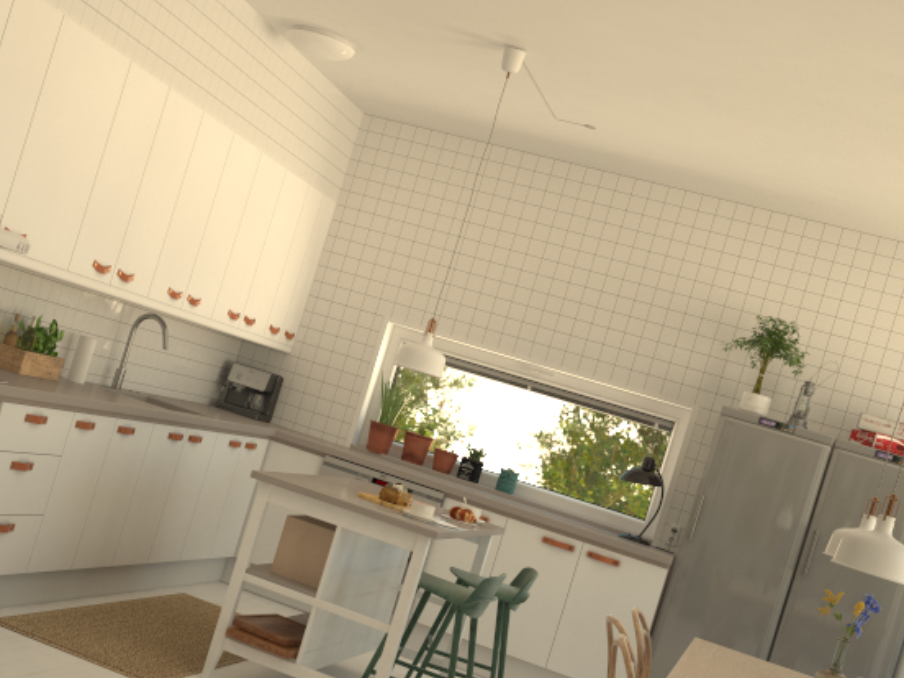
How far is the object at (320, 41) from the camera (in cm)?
715.2
